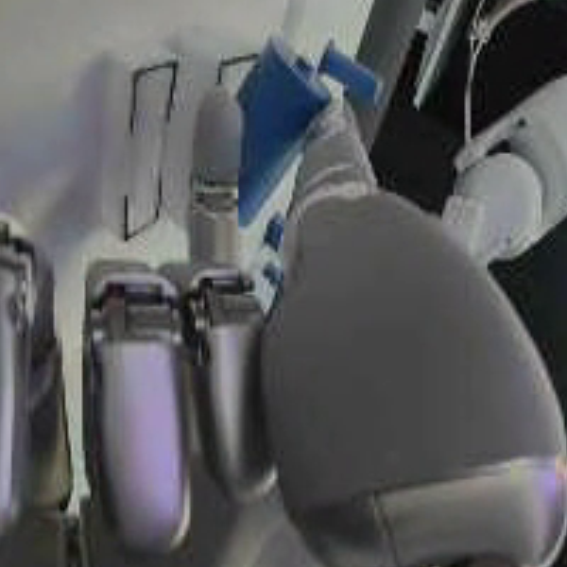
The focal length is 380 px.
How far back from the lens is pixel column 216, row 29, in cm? Estimated at 13.3 centimetres.
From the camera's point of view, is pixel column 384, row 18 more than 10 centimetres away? yes
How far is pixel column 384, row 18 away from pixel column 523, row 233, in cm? I get 22.2 centimetres.
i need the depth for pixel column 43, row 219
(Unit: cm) 10.6 centimetres, roughly.
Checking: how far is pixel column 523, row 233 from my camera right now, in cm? I'd estimate 32.8 centimetres.
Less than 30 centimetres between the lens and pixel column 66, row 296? yes
